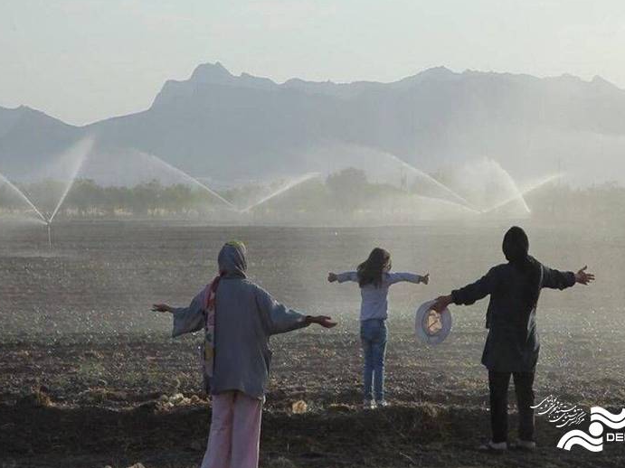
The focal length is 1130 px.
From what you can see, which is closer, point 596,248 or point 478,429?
point 478,429

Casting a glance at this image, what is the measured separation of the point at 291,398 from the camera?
1288 centimetres

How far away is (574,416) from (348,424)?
2.46 m

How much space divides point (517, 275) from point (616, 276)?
2632 centimetres

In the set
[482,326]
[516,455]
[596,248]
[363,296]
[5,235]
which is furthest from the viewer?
[5,235]

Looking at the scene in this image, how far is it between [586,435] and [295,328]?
3.76 m

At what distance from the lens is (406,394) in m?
13.5

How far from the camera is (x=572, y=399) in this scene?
1290 cm

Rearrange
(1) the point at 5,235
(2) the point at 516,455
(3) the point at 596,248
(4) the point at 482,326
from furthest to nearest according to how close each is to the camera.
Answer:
1. (1) the point at 5,235
2. (3) the point at 596,248
3. (4) the point at 482,326
4. (2) the point at 516,455

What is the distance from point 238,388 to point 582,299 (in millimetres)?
21491

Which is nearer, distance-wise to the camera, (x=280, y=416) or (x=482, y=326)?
(x=280, y=416)

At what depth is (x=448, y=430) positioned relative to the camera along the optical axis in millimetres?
11259

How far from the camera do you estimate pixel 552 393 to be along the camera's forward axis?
13.4 metres

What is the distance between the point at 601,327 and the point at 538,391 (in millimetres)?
8948

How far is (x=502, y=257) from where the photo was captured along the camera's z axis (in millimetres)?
41235

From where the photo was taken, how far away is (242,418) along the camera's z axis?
871 cm

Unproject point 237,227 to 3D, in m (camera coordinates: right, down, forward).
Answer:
(-5.08, -0.46, 76.20)

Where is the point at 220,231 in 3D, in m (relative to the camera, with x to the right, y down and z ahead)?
(-5.46, -0.13, 66.63)

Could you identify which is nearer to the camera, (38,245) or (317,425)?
(317,425)

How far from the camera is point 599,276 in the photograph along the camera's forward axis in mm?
35789

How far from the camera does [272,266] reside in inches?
1517

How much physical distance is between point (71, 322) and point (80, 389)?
29.0 feet

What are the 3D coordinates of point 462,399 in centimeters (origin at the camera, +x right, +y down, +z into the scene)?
(173, 191, 1300)
